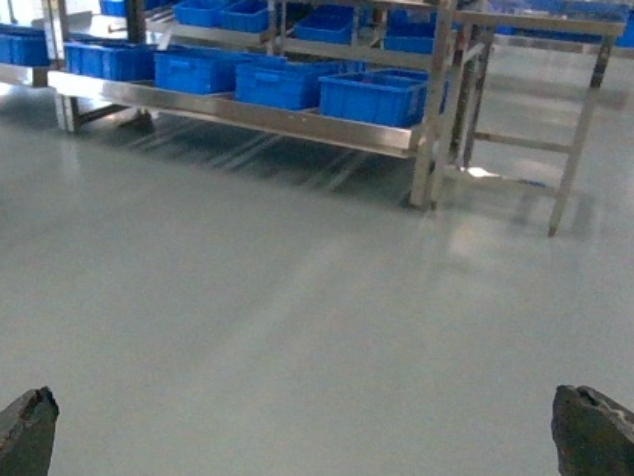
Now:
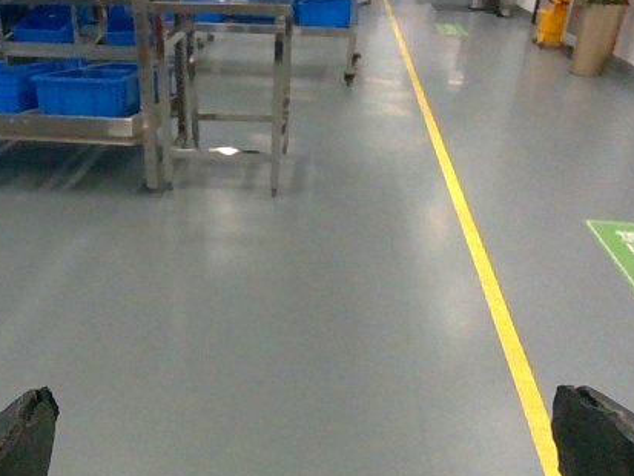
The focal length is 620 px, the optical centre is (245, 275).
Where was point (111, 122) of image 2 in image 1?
[388, 131]
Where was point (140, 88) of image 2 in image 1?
[426, 99]
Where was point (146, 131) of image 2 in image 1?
[423, 145]
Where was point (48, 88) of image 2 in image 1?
[334, 90]
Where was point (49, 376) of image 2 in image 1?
[291, 381]
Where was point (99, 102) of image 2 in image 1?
[380, 109]
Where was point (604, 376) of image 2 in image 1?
out of view
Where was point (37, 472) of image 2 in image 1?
on the gripper
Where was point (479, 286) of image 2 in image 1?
out of view
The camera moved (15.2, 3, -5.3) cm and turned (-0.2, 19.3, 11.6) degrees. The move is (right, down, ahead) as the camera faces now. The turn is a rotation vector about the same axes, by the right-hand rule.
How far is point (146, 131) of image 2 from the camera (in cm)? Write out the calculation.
Match in image 1: (423, 145)
Lens distortion: small
Corrected for the turn = (423, 145) rotated by (0.2, -19.3, -11.6) degrees = (182, 135)
Shift in x = 182 - 146 = 36 px
Pixels from centre = 182 - 245 = -63 px
Depth = (focal length * move right - pixels from centre * move ahead) / shift = (620 * 15.2 - (-63) * (-5.3)) / 36 = (9424 - 333.9) / 36 = 9090.1 / 36 = 252.5 cm
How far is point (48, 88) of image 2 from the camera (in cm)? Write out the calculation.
Match in image 1: (334, 90)
Lens distortion: small
Corrected for the turn = (334, 90) rotated by (0.2, -19.3, -11.6) degrees = (84, 91)
Shift in x = 84 - 48 = 36 px
Pixels from centre = 84 - 245 = -161 px
Depth = (focal length * move right - pixels from centre * move ahead) / shift = (620 * 15.2 - (-161) * (-5.3)) / 36 = (9424 - 853.3) / 36 = 8570.7 / 36 = 238.1 cm
